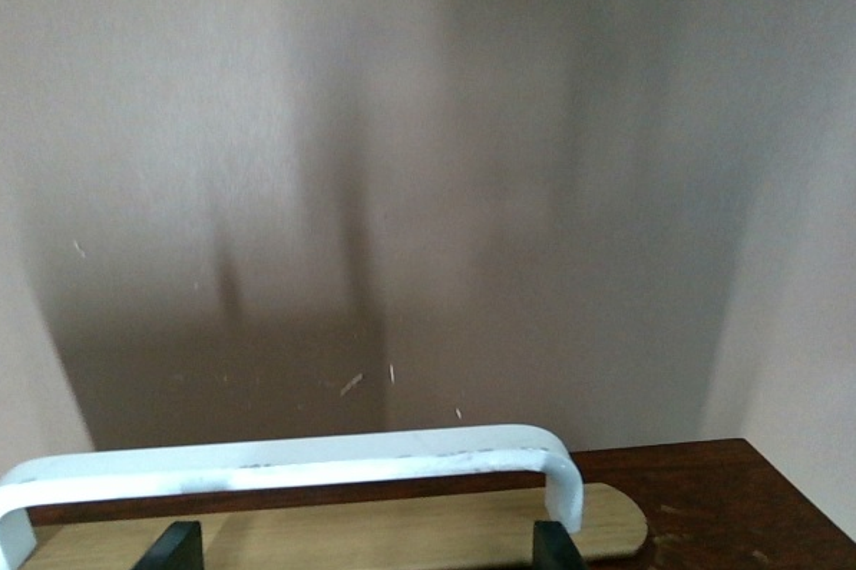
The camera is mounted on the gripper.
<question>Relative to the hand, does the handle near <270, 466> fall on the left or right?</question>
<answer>left</answer>
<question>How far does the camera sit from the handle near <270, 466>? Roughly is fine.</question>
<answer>15 centimeters</answer>
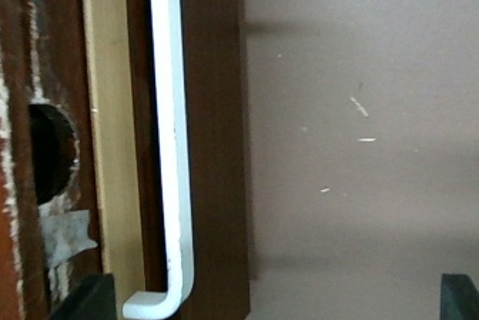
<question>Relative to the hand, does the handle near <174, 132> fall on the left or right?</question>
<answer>left</answer>
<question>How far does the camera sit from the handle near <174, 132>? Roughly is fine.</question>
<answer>23 centimeters</answer>
